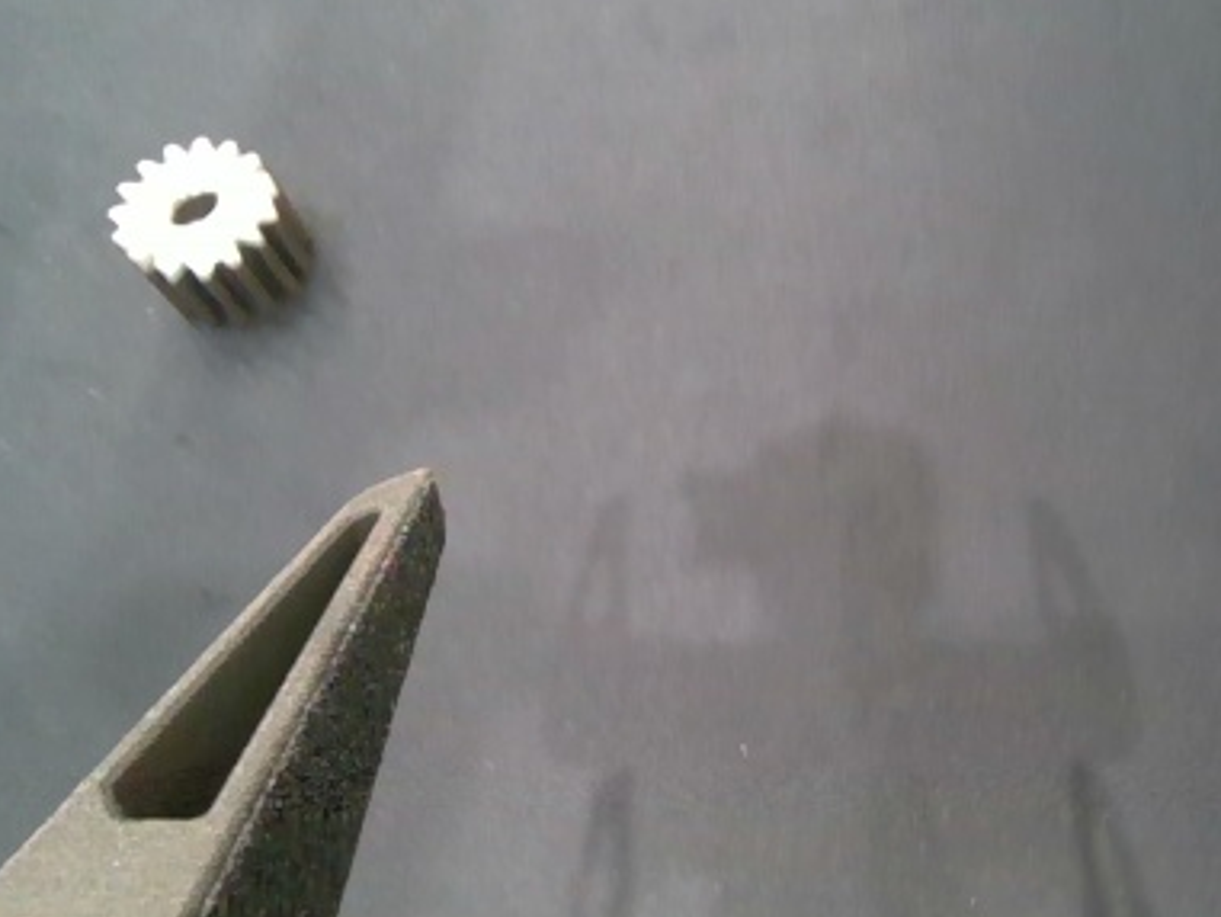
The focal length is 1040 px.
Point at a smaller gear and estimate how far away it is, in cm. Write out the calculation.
Location: (209, 232)
Edges: (161, 160), (262, 312)
Size in the image = √((262 - 161)² + (312 - 160)²) = 182 px
Physical size ≈ 4.5 cm
Depth = focal length · physical size / size in the image = 1040 · 4.5 / 182 = 25.7 cm
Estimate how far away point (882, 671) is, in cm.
23.7
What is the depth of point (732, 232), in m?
0.284
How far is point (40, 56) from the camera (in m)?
0.322
